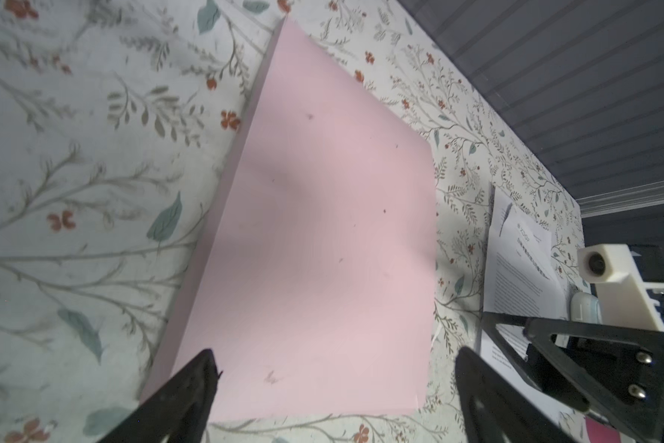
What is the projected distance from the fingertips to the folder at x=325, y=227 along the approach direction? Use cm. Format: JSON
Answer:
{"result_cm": 13.0}
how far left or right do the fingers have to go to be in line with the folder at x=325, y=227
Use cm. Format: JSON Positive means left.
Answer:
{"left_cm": 0.6}
